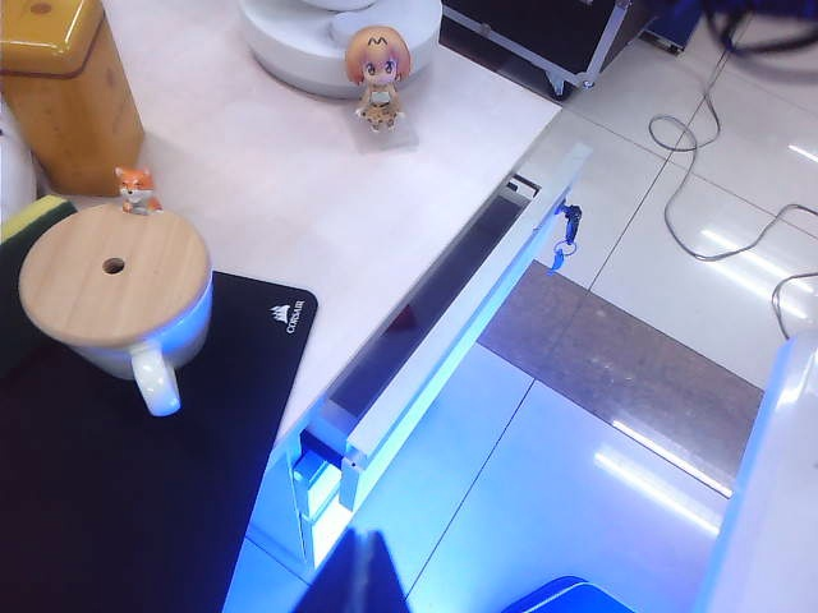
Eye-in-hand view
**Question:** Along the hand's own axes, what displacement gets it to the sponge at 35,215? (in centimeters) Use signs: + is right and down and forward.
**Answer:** (-23.6, +4.7, +28.3)

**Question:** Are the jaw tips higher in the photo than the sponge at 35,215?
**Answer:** no

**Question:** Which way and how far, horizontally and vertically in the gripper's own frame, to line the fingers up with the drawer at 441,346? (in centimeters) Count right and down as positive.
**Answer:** (+2.3, +16.2)

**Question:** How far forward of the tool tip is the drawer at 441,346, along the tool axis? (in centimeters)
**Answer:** 31.0

